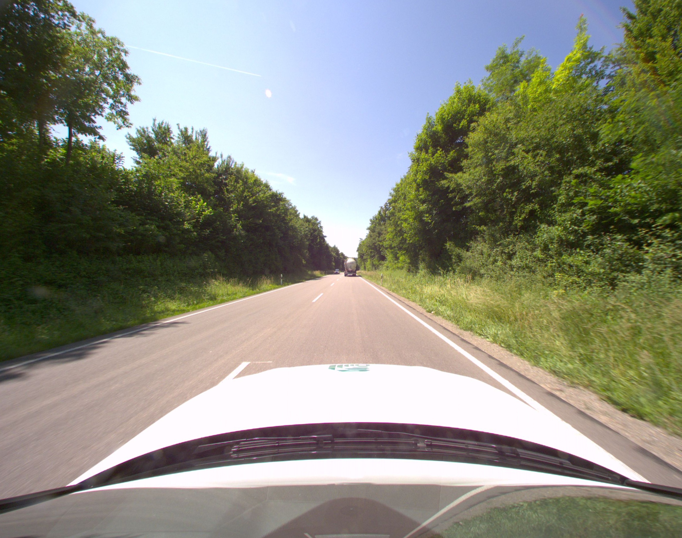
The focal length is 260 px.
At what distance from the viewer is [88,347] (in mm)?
5200

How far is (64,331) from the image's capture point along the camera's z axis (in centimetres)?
655

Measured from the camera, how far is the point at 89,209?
1165 centimetres

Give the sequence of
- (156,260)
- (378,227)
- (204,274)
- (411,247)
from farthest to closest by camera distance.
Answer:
(378,227) → (411,247) → (204,274) → (156,260)

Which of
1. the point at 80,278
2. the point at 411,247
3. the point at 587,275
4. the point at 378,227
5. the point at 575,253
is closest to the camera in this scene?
the point at 587,275

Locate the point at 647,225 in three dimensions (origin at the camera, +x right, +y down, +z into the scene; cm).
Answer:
(802, -111, 677)

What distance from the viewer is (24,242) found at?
9.43m

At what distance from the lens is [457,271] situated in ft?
53.6

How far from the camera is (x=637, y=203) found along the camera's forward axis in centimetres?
702

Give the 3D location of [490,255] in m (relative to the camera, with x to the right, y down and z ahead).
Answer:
(7.63, -0.60, 13.49)

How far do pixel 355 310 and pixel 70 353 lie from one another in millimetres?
7189

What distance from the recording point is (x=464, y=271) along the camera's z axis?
1571 centimetres

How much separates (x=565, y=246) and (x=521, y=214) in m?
1.98

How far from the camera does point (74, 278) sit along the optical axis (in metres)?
10.5

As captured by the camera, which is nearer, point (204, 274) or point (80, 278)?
point (80, 278)

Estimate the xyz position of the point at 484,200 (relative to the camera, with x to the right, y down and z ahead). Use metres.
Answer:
(7.37, -3.54, 13.56)

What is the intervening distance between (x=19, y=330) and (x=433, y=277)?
1899 cm

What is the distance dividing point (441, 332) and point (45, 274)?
13517 millimetres

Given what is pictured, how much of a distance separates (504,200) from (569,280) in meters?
5.33

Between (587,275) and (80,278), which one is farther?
(80,278)

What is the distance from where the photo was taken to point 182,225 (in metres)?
18.0

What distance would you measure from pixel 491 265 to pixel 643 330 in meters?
10.0

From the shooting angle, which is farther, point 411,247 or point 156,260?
point 411,247
